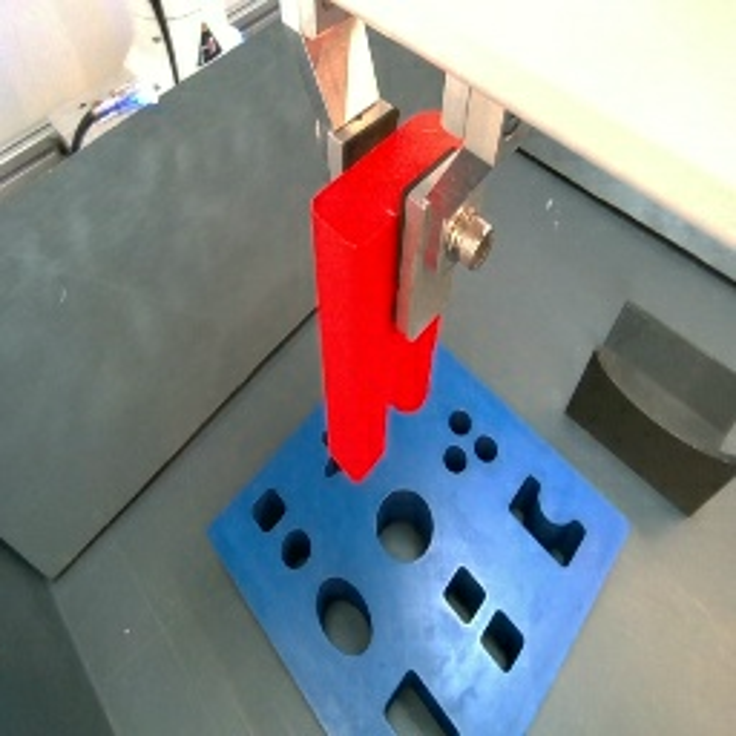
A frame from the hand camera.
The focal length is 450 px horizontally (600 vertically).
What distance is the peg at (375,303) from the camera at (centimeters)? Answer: Roughly 13.3 cm.
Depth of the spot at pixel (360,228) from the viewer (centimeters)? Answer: Roughly 12.0 cm.
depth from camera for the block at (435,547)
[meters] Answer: Roughly 0.332 m.
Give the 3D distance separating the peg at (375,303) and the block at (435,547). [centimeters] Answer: Roughly 23.4 cm.
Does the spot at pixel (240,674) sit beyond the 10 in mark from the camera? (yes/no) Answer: Yes.
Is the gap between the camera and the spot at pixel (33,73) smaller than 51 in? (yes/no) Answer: Yes.
